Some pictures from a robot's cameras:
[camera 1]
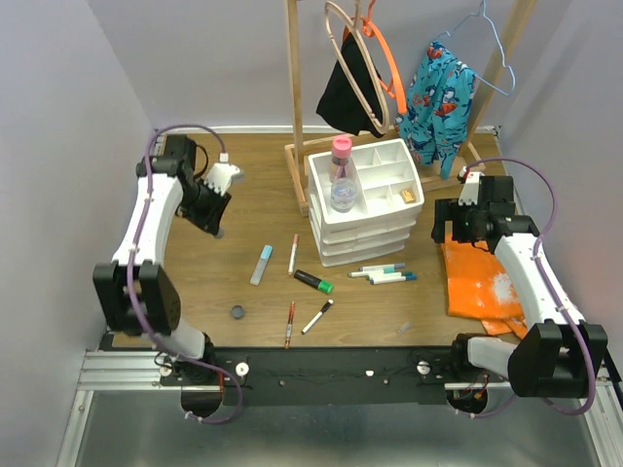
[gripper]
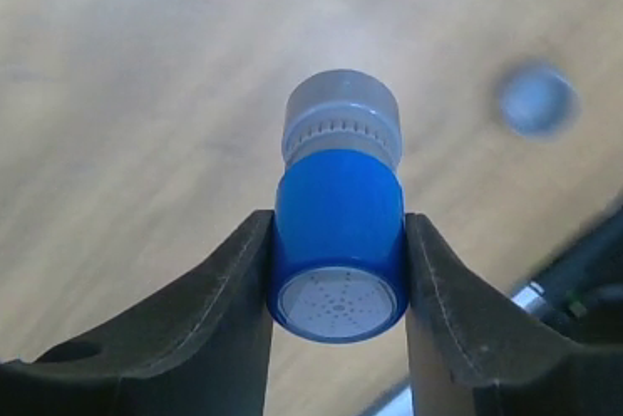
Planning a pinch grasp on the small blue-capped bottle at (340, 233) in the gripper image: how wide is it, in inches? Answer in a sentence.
My estimate is 1 inch.
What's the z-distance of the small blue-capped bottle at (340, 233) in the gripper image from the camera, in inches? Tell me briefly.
5 inches, roughly.
